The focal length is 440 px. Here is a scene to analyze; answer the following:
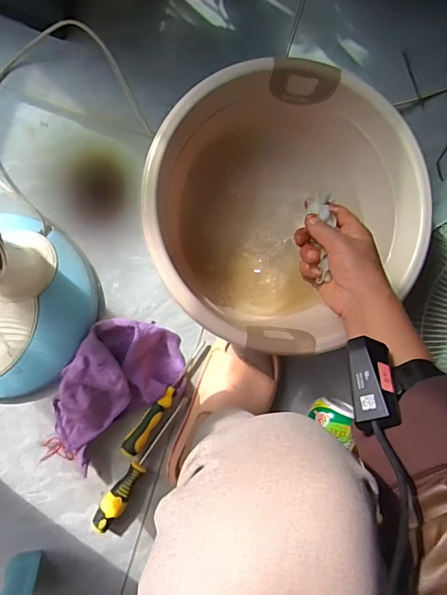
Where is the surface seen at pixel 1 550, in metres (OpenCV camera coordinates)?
(-0.323, 0.370, 0.648)

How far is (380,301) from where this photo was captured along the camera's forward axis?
419mm

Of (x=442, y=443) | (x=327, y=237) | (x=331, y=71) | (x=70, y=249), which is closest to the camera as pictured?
(x=442, y=443)

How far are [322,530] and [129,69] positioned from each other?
0.694 m

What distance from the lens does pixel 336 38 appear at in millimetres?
730

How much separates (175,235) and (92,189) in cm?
15.7

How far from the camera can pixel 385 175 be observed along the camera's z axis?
24.92 inches

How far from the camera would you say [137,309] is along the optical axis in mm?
672

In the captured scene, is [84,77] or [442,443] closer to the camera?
[442,443]

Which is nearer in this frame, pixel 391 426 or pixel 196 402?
pixel 391 426

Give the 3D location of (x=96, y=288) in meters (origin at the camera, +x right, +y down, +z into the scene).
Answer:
(-0.187, -0.014, 0.654)

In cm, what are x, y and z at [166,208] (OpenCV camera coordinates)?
(-7.9, -12.4, 61.9)

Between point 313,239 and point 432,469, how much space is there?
26.1 centimetres

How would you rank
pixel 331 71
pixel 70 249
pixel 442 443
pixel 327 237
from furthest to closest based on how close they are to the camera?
pixel 70 249, pixel 331 71, pixel 327 237, pixel 442 443

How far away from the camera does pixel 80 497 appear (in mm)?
660

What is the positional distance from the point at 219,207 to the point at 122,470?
0.418 metres

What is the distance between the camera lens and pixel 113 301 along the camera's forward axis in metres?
0.669

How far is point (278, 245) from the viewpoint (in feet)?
2.260

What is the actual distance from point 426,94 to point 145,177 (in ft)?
1.696

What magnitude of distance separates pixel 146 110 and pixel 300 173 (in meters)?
0.256

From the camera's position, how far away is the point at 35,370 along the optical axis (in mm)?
624

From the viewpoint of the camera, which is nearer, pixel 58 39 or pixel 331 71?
pixel 331 71

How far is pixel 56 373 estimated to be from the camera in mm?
635
